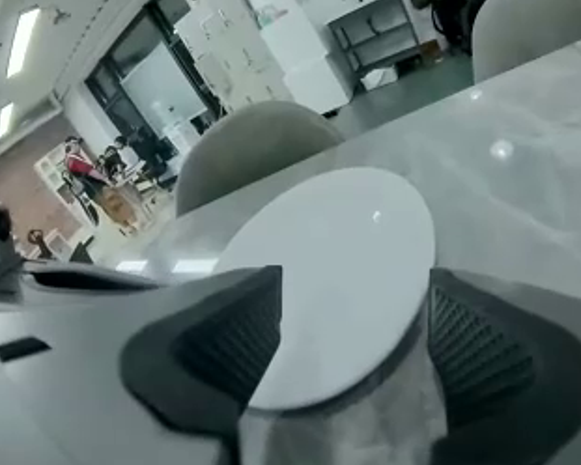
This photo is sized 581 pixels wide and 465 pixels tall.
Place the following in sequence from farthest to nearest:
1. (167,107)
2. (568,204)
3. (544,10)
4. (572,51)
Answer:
(167,107) → (544,10) → (572,51) → (568,204)

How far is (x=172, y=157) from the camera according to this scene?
4.979 m

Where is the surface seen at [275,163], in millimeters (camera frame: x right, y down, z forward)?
(-19, -77, 318)

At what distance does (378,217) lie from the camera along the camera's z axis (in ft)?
0.525

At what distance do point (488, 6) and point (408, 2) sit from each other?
2.511 metres

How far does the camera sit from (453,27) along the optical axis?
1.750 metres

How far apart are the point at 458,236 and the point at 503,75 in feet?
0.557

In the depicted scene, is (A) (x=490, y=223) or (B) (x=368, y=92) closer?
(A) (x=490, y=223)

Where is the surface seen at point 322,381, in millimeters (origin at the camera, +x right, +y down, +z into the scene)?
(12, 66, 126)

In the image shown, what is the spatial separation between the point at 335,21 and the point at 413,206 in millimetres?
2619

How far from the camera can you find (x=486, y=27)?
19.3cm

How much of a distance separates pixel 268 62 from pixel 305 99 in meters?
0.529

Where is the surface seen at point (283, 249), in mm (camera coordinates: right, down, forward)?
(-5, 11, 199)

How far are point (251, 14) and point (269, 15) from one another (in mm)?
182

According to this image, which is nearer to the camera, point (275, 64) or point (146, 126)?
point (275, 64)

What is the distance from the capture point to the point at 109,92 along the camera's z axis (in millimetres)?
4507

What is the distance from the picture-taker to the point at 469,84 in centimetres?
144.7

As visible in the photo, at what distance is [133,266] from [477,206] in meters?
0.371

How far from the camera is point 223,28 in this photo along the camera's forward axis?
2283mm

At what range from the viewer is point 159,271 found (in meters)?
0.298

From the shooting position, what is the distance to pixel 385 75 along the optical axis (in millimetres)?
2155

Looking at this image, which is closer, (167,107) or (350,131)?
(350,131)

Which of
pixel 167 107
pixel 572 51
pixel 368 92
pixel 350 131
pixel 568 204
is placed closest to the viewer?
pixel 568 204
